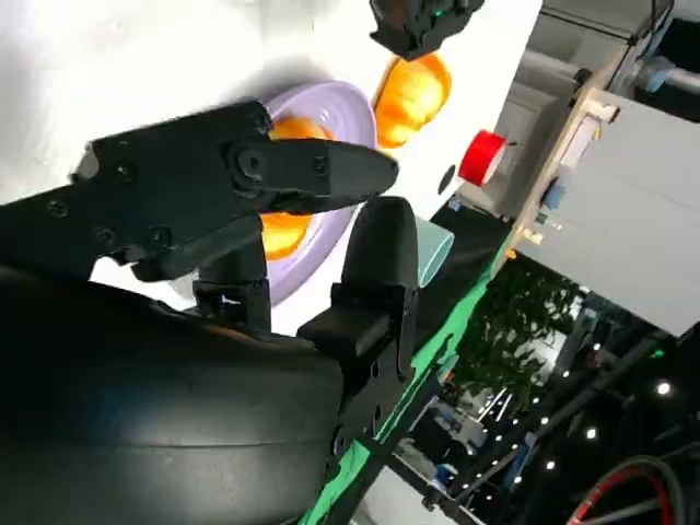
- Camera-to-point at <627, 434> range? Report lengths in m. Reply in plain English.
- 4.6 meters, roughly.
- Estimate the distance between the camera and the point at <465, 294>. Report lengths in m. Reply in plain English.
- Maybe 1.1 meters.
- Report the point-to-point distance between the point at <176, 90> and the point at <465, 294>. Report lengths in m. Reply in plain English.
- ~0.9 meters
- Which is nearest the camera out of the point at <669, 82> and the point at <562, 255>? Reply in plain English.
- It's the point at <669, 82>.
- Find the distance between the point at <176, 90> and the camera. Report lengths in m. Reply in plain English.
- 0.2 meters or so.
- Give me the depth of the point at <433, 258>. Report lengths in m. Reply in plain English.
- Maybe 0.5 meters.
